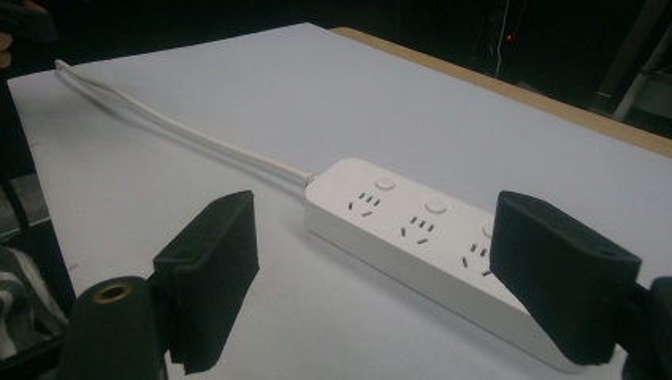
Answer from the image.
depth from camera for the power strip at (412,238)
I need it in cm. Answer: 22.1
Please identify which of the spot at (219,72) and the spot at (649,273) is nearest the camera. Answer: spot at (649,273)
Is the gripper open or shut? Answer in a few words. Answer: It is open
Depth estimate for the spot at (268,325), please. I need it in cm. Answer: 20.6
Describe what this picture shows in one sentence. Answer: A white power strip with its cord stretched out lies on a pale tabletop, with two dark gripper fingers in the foreground.
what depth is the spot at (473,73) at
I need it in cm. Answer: 57.9
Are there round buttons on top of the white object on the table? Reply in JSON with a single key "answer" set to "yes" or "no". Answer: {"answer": "yes"}
